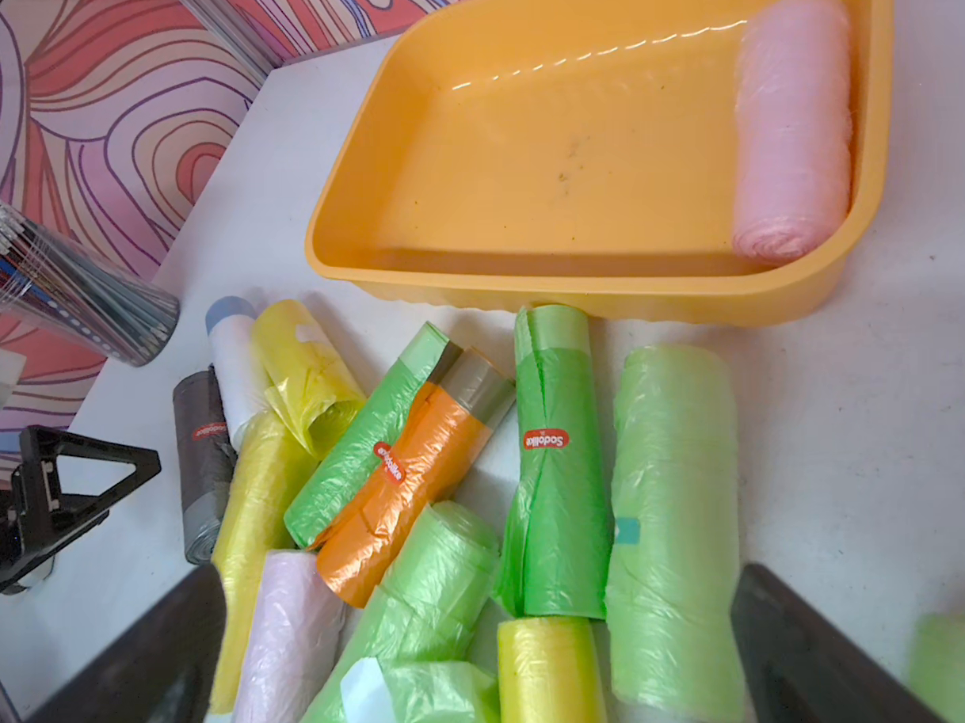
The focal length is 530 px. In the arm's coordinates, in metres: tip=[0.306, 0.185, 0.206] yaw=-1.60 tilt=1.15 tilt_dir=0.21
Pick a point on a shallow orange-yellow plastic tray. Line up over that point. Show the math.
Shallow orange-yellow plastic tray: pixel (565, 162)
Going straight down, the gripper lands at: (662, 653)
Error right in the image ≈ -0.022 m
Error up in the image ≈ 0.294 m
Image right, in the arm's axes = (cos(yaw), sin(yaw)) = (cos(-1.60), sin(-1.60)) = (-0.029, -1.000)
Image up, in the arm's axes = (-sin(yaw), cos(yaw)) = (1.000, -0.029)
Move = error right × image right + error up × image up = -0.022 × (-0.029, -1.000) + 0.294 × (1.000, -0.029) = (0.295, 0.013) m
New position = tip + move = (0.306, 0.185) + (0.295, 0.013) = (0.601, 0.198) m
Distance to move = √(0.295² + 0.013²) = 0.295 m
Lined up before moving (within 0.02 m)? 0.295 ≥ 0.02, so no
